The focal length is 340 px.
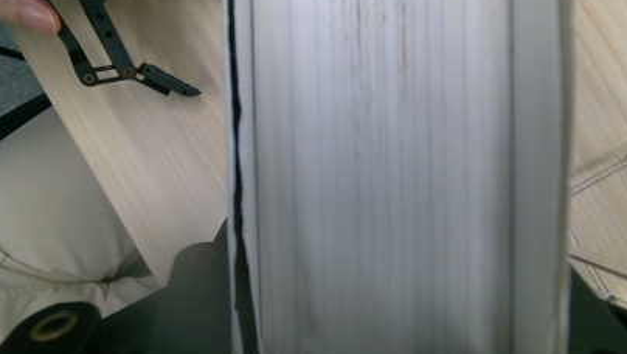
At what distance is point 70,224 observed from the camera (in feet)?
1.133

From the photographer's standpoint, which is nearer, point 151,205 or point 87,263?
point 151,205

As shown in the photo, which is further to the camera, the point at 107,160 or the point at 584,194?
the point at 107,160

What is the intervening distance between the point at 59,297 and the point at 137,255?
0.270ft

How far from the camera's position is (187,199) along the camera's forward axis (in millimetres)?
259

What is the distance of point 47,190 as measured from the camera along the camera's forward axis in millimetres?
337

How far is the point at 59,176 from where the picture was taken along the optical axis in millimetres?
340

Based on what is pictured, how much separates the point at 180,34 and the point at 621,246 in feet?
1.168

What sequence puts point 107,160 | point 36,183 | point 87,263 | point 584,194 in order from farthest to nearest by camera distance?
point 87,263 → point 36,183 → point 107,160 → point 584,194

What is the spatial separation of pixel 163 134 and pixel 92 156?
6.0 centimetres

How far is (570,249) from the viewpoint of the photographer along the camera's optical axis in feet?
0.772

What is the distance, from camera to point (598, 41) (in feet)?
0.768

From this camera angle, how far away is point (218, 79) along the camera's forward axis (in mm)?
258

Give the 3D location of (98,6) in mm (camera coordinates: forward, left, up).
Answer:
(205, 131, 104)

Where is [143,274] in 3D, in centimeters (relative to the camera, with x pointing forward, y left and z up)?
(40.7, 20.5, -11.7)

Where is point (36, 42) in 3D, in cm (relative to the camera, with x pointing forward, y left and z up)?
(26.7, 21.9, 10.6)

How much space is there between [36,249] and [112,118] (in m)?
0.183

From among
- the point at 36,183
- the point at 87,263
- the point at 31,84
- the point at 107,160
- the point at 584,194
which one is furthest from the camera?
the point at 31,84

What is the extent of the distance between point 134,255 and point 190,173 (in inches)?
8.27

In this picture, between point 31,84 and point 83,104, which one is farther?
point 31,84

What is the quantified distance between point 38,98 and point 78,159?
161mm

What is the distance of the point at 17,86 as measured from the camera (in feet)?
2.963

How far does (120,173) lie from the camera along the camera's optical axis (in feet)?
0.863
